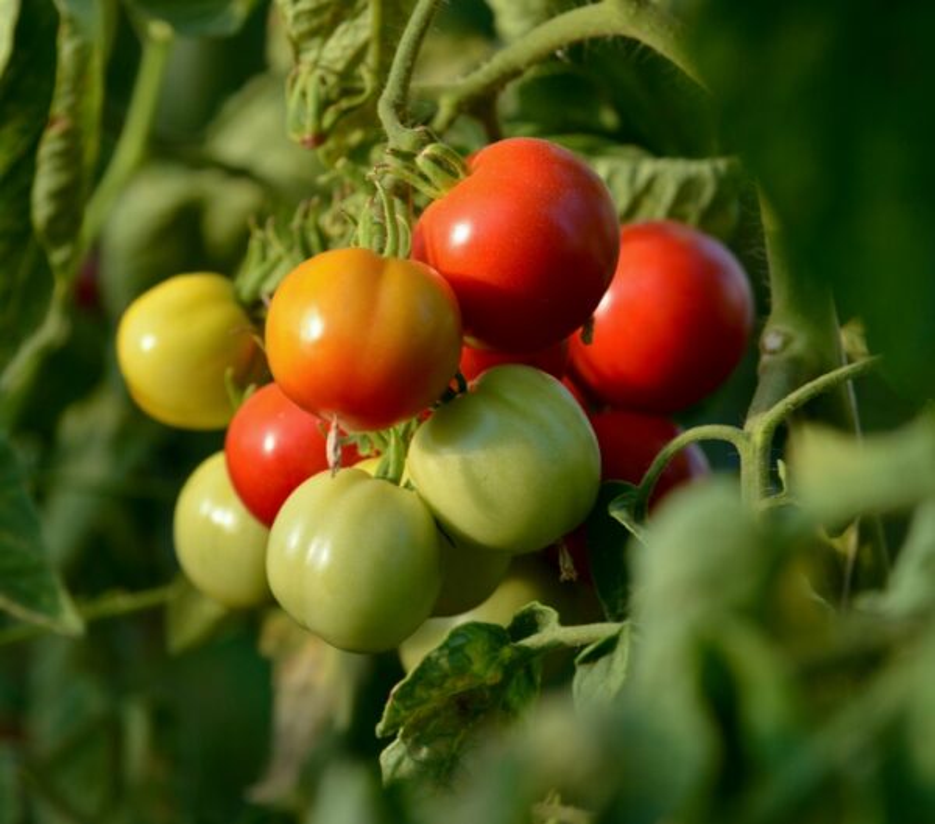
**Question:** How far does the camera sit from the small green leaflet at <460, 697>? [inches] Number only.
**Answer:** 28.6

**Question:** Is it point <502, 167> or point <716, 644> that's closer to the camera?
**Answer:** point <716, 644>

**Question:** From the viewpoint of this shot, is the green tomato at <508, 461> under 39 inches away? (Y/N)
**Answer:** Y

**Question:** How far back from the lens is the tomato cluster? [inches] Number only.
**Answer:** 28.4

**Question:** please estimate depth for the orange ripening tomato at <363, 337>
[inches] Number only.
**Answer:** 28.1

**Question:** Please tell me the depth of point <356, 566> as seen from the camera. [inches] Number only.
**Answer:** 28.8

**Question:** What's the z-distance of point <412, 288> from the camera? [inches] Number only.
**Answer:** 28.0

